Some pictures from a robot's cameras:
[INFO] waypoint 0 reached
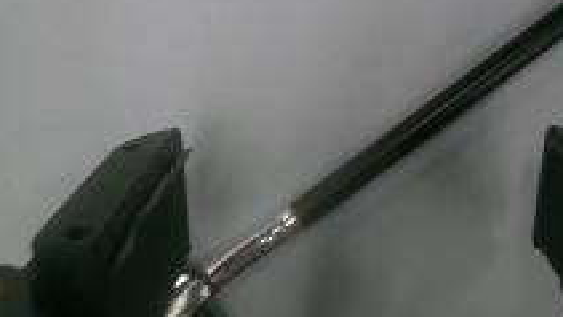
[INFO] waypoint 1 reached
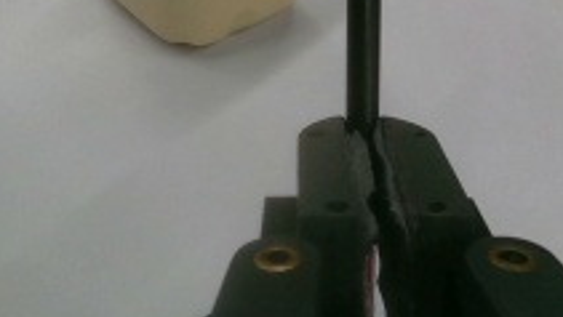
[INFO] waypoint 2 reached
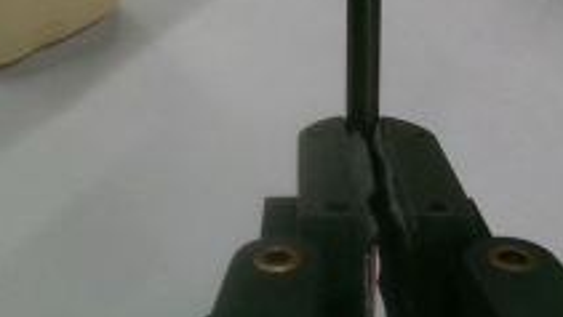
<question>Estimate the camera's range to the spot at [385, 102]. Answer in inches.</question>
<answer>10.6</answer>
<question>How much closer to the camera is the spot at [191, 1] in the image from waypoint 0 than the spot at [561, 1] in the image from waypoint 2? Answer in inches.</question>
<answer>9.5</answer>
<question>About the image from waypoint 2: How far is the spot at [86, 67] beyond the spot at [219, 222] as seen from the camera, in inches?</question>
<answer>1.3</answer>
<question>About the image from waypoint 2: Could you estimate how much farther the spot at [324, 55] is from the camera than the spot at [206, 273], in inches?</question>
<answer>3.2</answer>
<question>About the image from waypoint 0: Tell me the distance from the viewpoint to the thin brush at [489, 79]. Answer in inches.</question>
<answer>4.3</answer>
